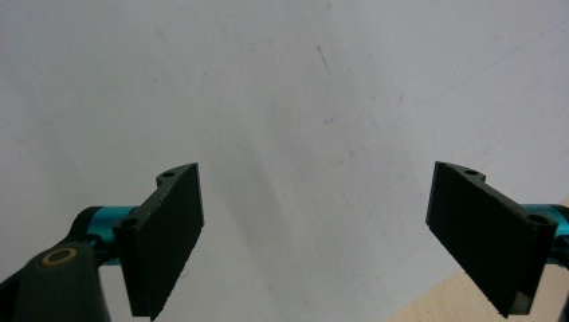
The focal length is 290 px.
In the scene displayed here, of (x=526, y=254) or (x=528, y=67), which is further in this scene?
(x=528, y=67)

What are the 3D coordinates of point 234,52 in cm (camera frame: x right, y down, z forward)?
(-2.9, -6.4, 17.2)

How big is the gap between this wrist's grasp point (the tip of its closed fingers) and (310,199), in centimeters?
7.9

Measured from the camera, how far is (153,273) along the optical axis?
0.07 m

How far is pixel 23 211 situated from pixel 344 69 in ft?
0.66

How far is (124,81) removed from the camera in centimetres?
16.2

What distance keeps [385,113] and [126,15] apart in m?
0.17

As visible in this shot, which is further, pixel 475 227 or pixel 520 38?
pixel 520 38

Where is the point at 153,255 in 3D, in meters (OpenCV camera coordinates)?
(-0.031, 0.022, 0.068)

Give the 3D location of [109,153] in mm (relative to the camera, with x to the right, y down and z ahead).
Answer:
(-98, -5, 163)

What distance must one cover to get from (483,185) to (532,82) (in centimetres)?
19.9

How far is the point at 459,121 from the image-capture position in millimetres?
207

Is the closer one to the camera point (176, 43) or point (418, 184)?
point (176, 43)

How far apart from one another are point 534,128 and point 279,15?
209mm

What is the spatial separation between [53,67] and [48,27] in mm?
21

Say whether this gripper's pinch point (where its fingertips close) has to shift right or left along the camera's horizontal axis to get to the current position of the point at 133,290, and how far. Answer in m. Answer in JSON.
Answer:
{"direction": "left", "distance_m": 0.043}

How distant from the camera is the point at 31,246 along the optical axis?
15.8 cm

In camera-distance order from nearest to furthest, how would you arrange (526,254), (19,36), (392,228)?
1. (526,254)
2. (19,36)
3. (392,228)

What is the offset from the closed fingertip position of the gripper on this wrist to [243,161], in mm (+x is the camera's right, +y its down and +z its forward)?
(-33, -8, 66)

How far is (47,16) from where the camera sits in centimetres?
15.2

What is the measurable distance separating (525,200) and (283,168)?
19.4 centimetres

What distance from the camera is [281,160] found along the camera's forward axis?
0.600 ft

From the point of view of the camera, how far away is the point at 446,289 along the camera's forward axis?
23.2 cm

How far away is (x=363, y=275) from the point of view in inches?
7.90

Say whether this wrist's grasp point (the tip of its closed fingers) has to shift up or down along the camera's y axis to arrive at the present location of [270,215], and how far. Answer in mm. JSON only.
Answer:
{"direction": "down", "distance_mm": 26}

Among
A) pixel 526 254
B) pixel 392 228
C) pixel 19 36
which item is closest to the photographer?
pixel 526 254

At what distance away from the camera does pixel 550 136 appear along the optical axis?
0.735 feet
